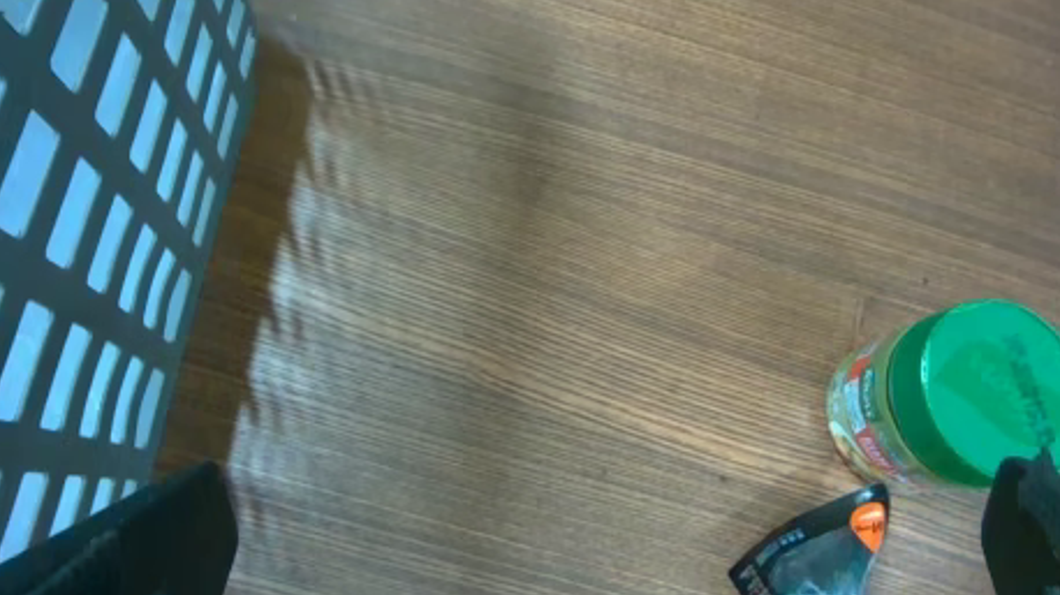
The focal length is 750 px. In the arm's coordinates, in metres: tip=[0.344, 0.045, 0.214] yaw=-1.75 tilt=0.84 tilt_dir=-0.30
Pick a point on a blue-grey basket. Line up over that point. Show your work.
Blue-grey basket: at (63, 28)
Going straight down, the gripper lands at: (530, 523)
Gap right in the picture ≈ -0.118 m
Gap up in the picture ≈ 0.101 m
Picture right, in the arm's axes = (cos(yaw), sin(yaw)) = (cos(-1.75), sin(-1.75)) = (-0.178, -0.984)
Picture up, in the arm's axes = (-sin(yaw), cos(yaw)) = (0.984, -0.178)
Move = gap right × picture right + gap up × picture up = -0.118 × (-0.178, -0.984) + 0.101 × (0.984, -0.178) = (0.120, 0.098) m
Target = tip + move = (0.344, 0.045) + (0.120, 0.098) = (0.464, 0.143) m
Length of the move = √(0.120² + 0.098²) = 0.155 m
Lined up before moving (within 0.02 m)? 0.155 ≥ 0.02, so no
